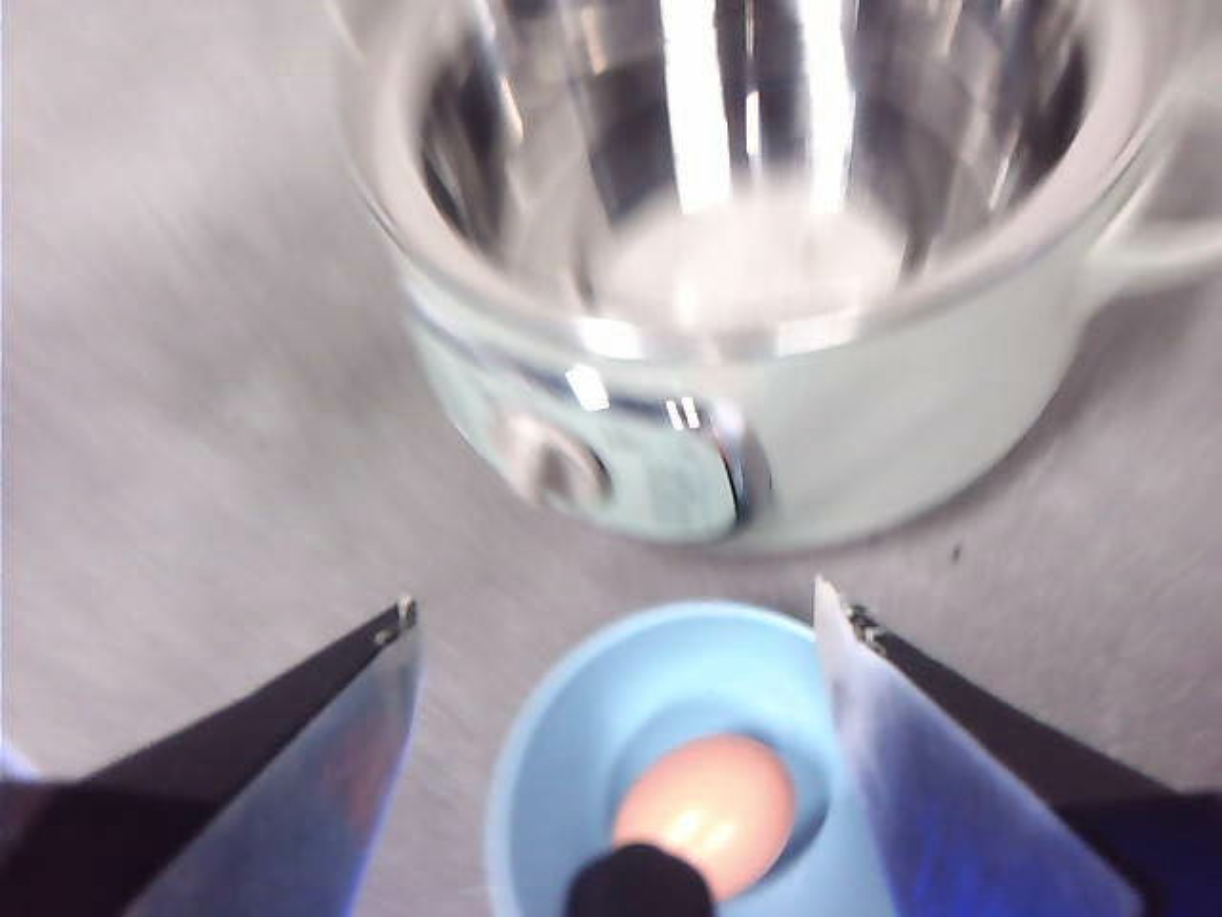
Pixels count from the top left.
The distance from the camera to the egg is 24.9 cm.
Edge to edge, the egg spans 4.6 cm.
